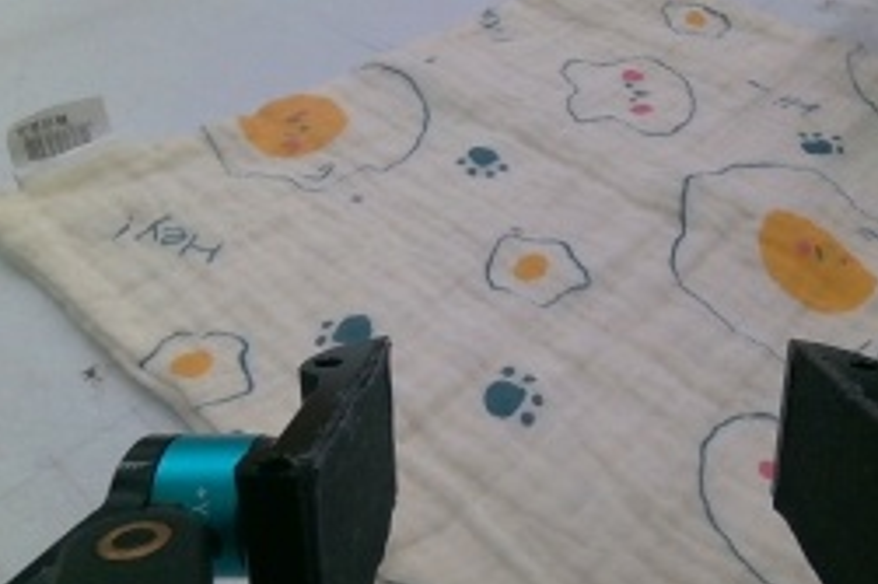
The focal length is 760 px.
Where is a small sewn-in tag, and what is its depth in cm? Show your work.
Pixel: (64, 127)
Opposite edges: (12, 151), (101, 111)
Size in the image = sqrt((101 - 12)^2 + (151 - 111)^2) = 98 px
Real size: about 3.0 cm
Distance = focal length * real size / size in the image = 760 * 3.0 / 98 = 23.3 cm
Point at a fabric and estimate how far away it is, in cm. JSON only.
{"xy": [624, 187], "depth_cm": 24.4}
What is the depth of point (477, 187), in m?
0.24
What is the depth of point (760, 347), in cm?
19.7
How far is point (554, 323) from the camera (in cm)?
20.1
